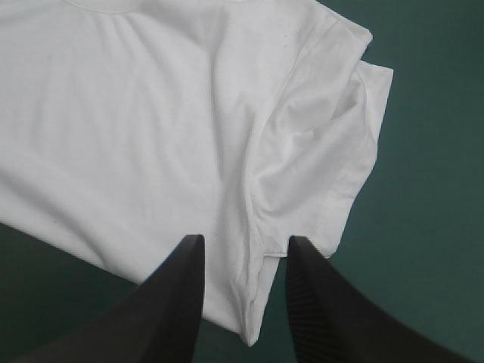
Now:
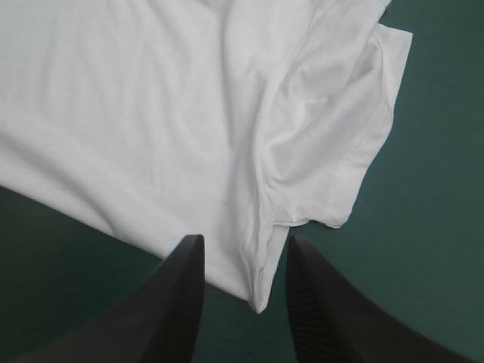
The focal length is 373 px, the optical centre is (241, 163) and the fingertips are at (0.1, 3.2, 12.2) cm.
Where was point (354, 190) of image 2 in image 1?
[342, 220]
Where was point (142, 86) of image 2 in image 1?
[134, 121]
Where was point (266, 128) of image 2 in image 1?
[255, 160]
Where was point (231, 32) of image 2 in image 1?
[221, 69]
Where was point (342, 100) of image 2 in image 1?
[328, 134]
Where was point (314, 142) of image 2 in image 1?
[302, 173]
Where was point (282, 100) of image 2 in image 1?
[270, 133]
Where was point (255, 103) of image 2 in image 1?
[244, 137]
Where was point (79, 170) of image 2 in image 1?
[71, 203]
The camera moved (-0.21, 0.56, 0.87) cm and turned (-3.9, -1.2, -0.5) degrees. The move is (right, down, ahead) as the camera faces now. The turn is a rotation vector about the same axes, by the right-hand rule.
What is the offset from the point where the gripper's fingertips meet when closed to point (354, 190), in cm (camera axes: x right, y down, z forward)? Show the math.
In image 1: (342, 220)
Lens distortion: small
Without the rotation = (342, 220) rotated by (3.9, 1.2, 0.5) degrees = (349, 195)
Shift in x = 349 - 354 = -5 px, too small to triangulate
Depth ≈ 30.8 cm
Right of the camera = (x - centre x) * depth / focal length = (354 - 241) * 30.8 / 373 = 9.3 cm
Down from the camera = (y - centre y) * depth / focal length = (190 - 163) * 30.8 / 373 = 2.2 cm
Offset = (right, down, depth) - fingertips = (9.3, 2.2, 30.8) - (0.1, 3.2, 12.2) = (9.2, -1.0, 18.6) cm
Would the fingertips close on that exact spot? no
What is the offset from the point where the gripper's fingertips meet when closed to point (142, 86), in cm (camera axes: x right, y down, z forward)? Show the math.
In image 1: (134, 121)
Lens distortion: small
Without the rotation = (134, 121) rotated by (3.9, 1.2, 0.5) degrees = (142, 94)
Shift in y = 94 - 86 = 8 px, too small to triangulate
Depth ≈ 33.9 cm
Right of the camera = (x - centre x) * depth / focal length = (142 - 241) * 33.9 / 373 = -9.0 cm
Down from the camera = (y - centre y) * depth / focal length = (86 - 163) * 33.9 / 373 = -7.0 cm
Offset = (right, down, depth) - fingertips = (-9.0, -7.0, 33.9) - (0.1, 3.2, 12.2) = (-9.1, -10.2, 21.7) cm
Would the fingertips close on that exact spot? no
